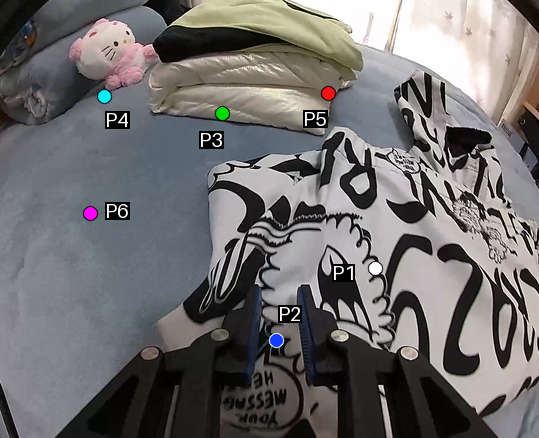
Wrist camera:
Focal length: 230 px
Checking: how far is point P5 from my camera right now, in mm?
264 mm
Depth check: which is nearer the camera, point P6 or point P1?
point P1
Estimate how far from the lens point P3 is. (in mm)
265 mm
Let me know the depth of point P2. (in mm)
115 mm
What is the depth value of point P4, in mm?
354 mm
